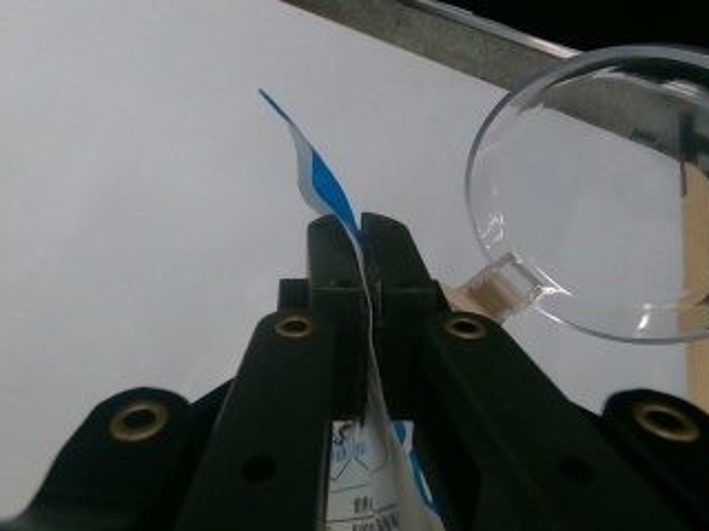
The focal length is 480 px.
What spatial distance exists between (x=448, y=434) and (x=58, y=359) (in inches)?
8.25

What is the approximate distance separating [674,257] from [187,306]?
1.012 ft

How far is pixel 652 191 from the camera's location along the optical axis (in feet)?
1.145

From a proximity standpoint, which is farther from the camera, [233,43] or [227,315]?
[233,43]

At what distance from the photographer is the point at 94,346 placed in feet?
0.724

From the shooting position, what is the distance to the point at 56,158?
25.6cm

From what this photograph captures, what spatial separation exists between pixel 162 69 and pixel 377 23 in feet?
3.283

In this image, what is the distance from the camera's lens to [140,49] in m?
0.300

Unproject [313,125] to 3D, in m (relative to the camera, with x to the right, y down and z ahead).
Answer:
(-0.027, -0.090, 0.306)

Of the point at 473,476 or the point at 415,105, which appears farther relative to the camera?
the point at 415,105

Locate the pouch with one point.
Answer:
(340, 209)

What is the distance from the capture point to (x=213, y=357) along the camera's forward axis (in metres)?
0.232

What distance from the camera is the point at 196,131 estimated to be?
28.4 cm

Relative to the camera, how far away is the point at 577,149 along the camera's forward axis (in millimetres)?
350

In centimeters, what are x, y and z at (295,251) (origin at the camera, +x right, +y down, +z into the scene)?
(-3.3, -0.8, 26.7)

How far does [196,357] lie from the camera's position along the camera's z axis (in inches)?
9.05

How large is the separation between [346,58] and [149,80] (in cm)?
13.3

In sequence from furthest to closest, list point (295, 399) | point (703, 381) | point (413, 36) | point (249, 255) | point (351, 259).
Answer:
point (413, 36)
point (703, 381)
point (249, 255)
point (351, 259)
point (295, 399)
